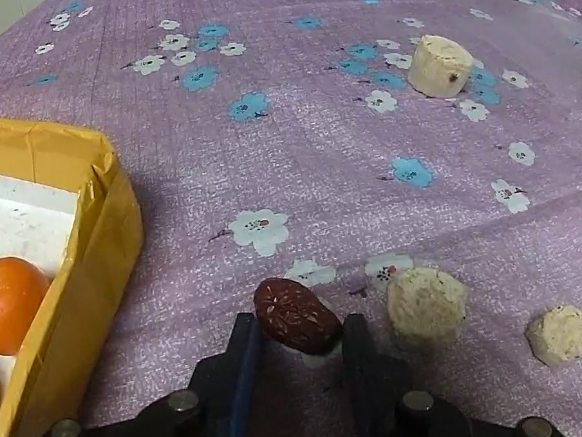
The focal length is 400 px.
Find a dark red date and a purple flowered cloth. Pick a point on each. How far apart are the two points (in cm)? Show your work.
Dark red date: pixel (297, 318), depth ~ 11.6 cm
Purple flowered cloth: pixel (305, 149), depth ~ 18.0 cm
Difference in the image plane ~ 6.2 cm
Depth difference = 18.0 - 11.6 = 6.4 cm
Distance = sqrt(difference in the image plane**2 + depth difference**2) = sqrt(6.2**2 + 6.4**2) = 8.9 cm
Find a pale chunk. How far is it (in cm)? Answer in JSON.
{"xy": [425, 308], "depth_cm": 11.6}
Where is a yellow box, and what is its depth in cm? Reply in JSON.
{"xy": [112, 226], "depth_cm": 11.7}
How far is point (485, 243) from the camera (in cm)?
14.6
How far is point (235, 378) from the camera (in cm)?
8.6
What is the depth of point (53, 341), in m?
0.085
